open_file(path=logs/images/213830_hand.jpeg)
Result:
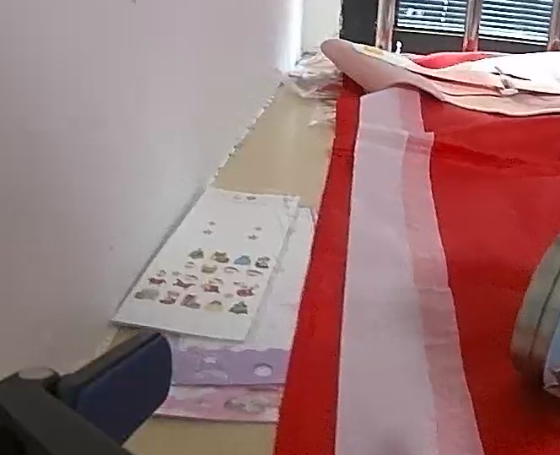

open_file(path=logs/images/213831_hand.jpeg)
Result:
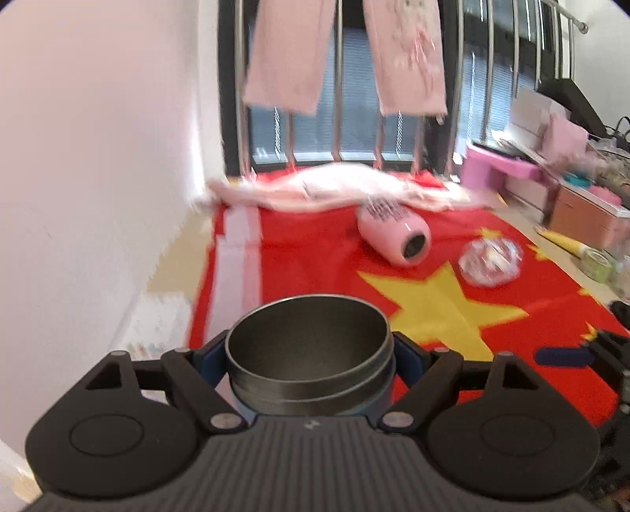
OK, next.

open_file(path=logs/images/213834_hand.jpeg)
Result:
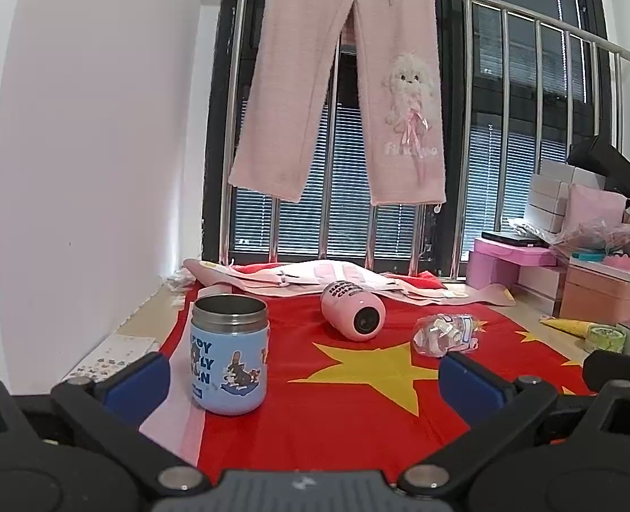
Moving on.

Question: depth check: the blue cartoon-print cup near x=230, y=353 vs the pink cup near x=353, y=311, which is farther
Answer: pink cup

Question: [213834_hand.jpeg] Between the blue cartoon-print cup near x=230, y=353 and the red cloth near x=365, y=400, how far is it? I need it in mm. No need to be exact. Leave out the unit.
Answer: 170

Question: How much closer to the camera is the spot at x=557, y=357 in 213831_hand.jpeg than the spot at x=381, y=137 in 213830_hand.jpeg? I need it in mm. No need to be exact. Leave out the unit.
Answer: 359

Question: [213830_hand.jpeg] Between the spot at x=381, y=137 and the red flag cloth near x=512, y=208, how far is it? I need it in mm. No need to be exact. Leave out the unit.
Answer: 130

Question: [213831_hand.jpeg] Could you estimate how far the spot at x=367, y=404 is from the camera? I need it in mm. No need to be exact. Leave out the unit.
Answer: 108

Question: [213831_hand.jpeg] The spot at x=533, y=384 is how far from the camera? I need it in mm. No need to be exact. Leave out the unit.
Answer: 66

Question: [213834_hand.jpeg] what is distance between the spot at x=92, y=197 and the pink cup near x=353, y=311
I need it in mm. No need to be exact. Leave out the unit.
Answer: 407

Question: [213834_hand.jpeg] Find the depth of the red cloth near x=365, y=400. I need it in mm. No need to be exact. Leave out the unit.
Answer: 454

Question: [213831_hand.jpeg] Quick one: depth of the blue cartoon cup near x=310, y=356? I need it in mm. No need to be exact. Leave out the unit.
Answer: 164

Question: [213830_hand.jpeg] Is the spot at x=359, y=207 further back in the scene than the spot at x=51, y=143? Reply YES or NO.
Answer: YES

